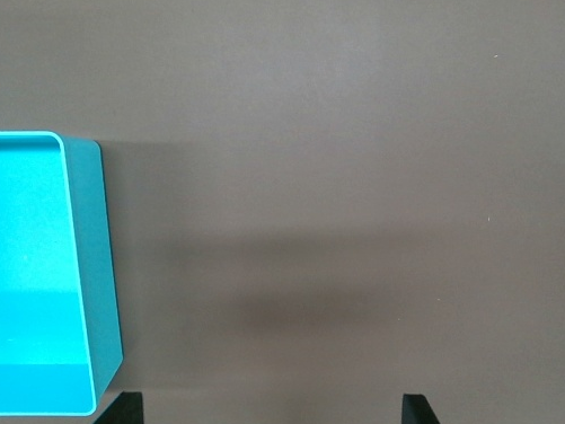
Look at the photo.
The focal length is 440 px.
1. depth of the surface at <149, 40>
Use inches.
20.2 inches.
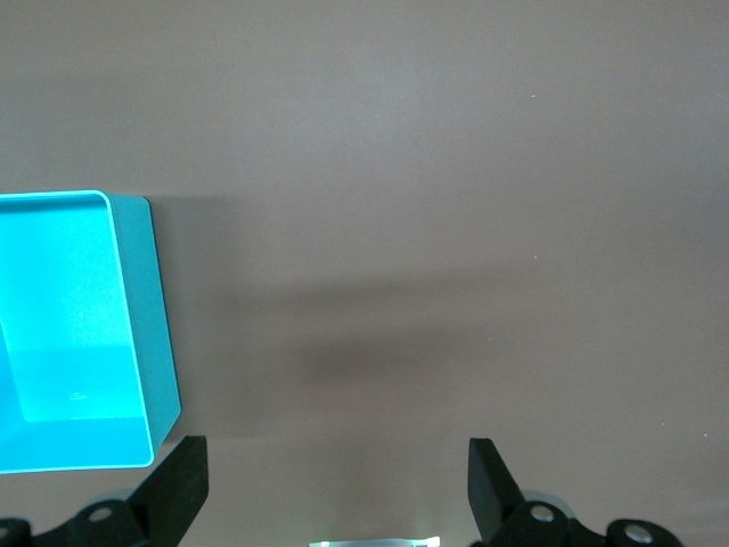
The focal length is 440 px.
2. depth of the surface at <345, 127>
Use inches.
20.4 inches.
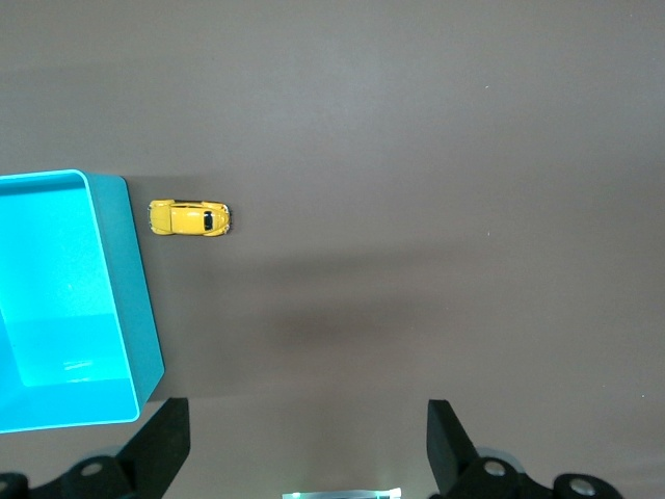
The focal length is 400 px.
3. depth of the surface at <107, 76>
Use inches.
20.0 inches.
